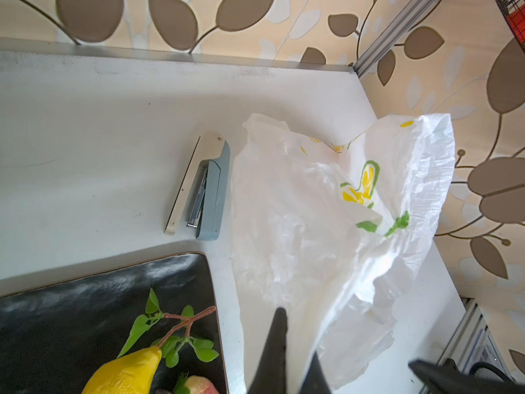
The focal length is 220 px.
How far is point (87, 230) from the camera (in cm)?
25.9
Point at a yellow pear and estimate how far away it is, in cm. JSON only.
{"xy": [123, 376], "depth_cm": 19.9}
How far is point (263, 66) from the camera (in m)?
0.500
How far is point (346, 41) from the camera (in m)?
0.584
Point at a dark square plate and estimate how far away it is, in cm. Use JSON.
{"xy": [48, 332], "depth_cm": 21.2}
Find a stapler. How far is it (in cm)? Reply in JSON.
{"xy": [204, 183], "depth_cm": 31.1}
